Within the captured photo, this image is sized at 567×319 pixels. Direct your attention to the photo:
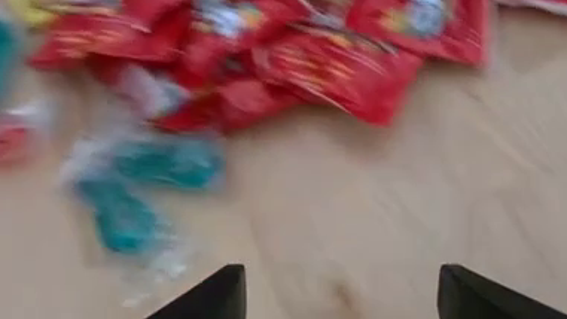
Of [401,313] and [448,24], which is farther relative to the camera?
[448,24]

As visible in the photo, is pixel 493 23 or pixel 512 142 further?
pixel 493 23

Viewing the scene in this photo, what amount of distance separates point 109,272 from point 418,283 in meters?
0.134

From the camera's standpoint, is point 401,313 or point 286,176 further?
point 286,176

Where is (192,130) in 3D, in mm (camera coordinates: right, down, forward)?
(-39, -12, 213)

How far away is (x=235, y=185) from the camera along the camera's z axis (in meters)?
0.219

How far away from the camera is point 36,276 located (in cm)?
21.5

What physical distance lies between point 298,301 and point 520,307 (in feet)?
0.425

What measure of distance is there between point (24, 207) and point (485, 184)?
0.689 ft

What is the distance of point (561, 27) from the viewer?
22.8 centimetres

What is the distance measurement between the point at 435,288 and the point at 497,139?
0.239 ft

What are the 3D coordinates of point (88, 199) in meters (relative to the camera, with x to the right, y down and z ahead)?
(-0.086, 0.018, 0.214)

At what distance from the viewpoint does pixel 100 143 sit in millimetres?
211

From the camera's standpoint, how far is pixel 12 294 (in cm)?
21.4

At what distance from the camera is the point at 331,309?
19.6 cm

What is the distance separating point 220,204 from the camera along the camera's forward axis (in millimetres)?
217

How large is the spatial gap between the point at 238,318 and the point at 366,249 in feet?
0.394

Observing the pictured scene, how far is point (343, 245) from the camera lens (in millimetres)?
205

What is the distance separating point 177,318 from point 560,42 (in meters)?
0.226

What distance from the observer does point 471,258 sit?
0.197 metres

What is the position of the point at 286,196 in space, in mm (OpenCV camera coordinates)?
(1, 17, 215)
